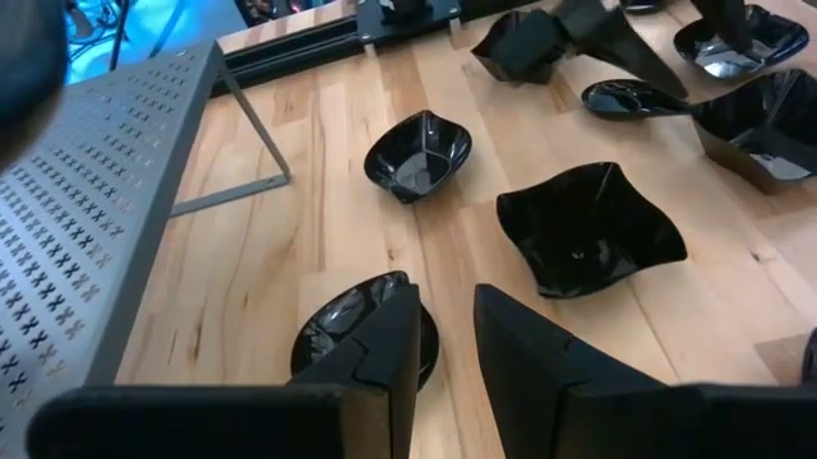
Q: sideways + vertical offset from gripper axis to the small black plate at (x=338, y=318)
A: 5.5 centimeters to the left / 8.0 centimeters down
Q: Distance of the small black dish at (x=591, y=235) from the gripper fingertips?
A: 20.3 centimeters
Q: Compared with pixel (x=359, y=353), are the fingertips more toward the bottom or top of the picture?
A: top
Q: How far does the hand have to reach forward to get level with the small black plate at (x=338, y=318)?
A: 12.4 centimeters
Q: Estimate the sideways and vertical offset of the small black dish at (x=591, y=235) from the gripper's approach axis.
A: 11.1 centimeters to the right / 4.1 centimeters down
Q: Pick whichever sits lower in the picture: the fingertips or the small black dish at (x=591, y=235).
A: the fingertips
